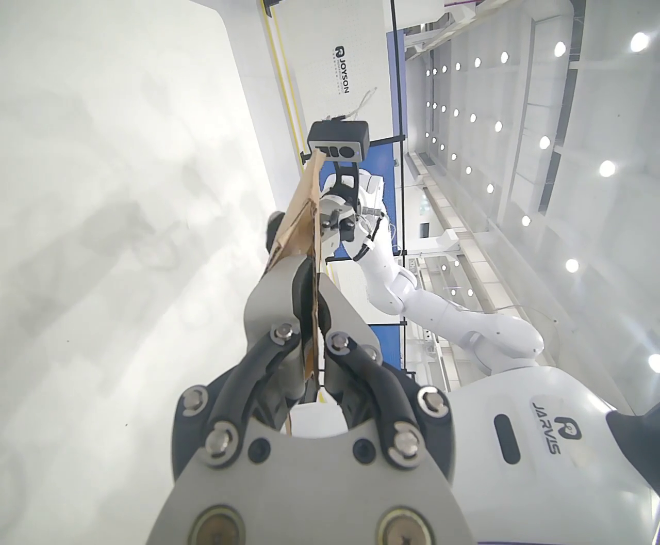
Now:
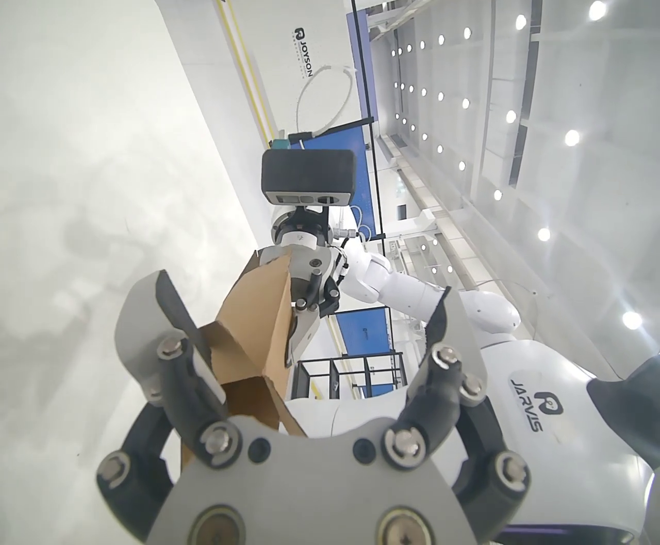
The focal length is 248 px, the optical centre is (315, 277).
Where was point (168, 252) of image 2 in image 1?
[218, 251]
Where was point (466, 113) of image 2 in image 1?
[498, 136]
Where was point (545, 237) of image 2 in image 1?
[573, 268]
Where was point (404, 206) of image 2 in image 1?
[427, 225]
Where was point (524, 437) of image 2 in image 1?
[541, 459]
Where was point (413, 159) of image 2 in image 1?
[440, 178]
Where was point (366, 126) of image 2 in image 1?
[397, 143]
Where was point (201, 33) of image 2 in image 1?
[247, 46]
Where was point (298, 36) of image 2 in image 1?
[338, 54]
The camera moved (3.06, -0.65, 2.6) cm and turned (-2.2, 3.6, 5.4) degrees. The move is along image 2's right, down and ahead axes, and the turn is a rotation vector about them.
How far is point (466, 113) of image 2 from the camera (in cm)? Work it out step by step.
Same point in image 1: (498, 136)
Lens distortion: too large to triangulate
Depth ≈ 482.9 cm
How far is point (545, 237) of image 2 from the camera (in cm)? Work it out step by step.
Same point in image 1: (573, 268)
Lens distortion: too large to triangulate
Depth ≈ 377.7 cm
